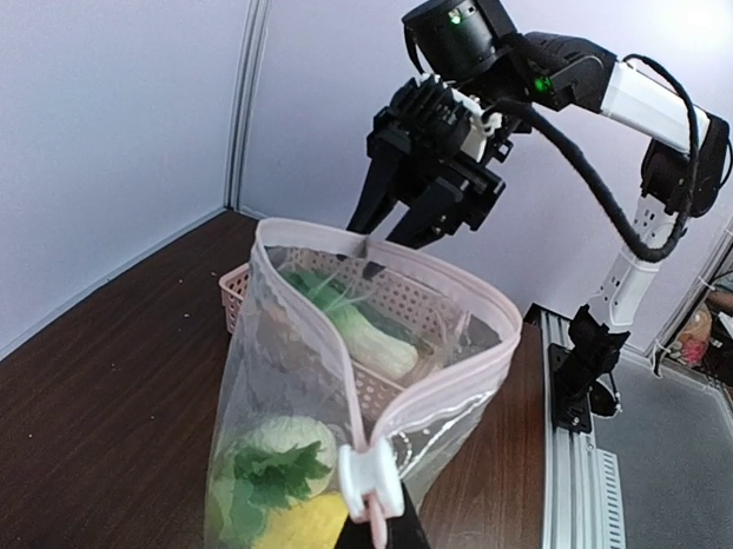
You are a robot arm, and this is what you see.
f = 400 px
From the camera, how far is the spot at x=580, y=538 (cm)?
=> roughly 35.1 cm
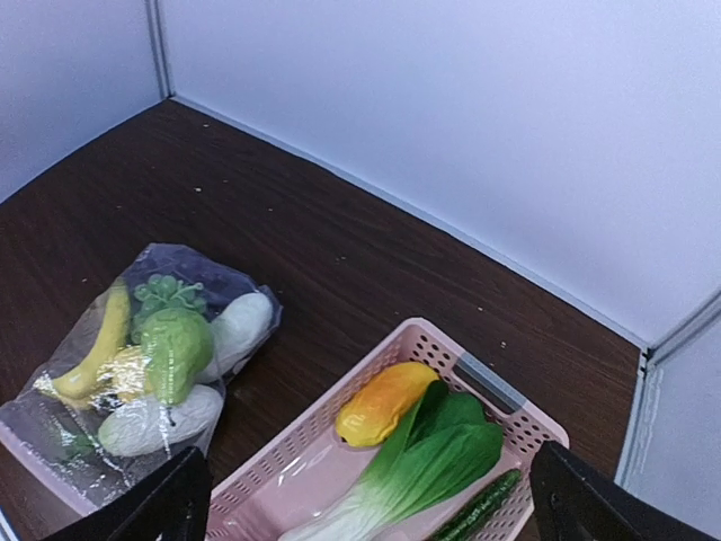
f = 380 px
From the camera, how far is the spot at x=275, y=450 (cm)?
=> roughly 28.9 cm
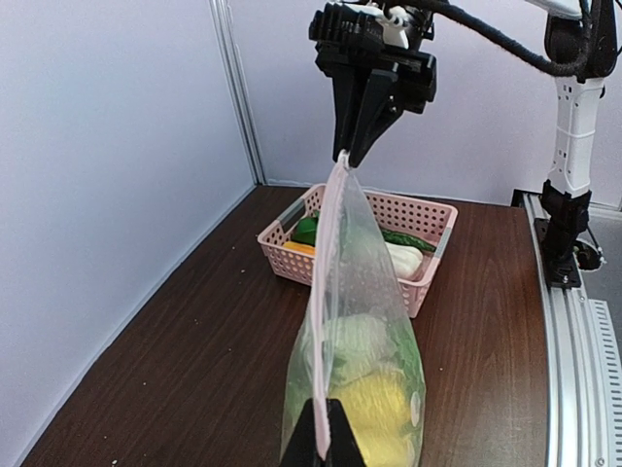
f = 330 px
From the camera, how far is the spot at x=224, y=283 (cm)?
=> roughly 60.0 cm
